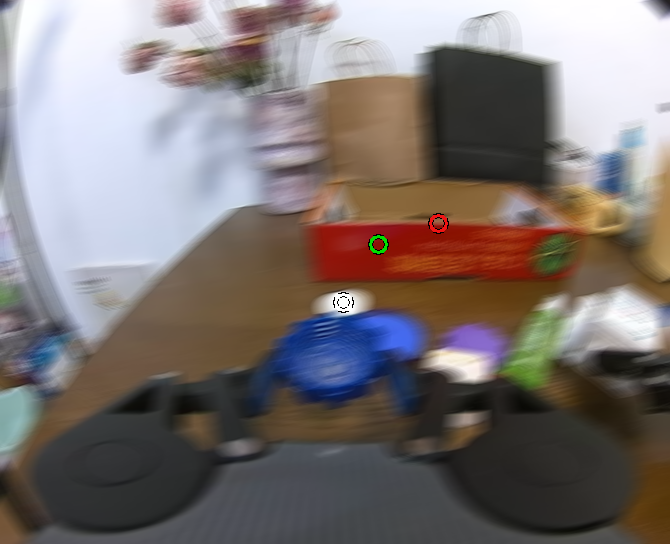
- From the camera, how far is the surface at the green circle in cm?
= 32.4
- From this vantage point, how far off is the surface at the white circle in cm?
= 28.8
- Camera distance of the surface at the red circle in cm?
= 30.3
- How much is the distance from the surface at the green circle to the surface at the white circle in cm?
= 7.8
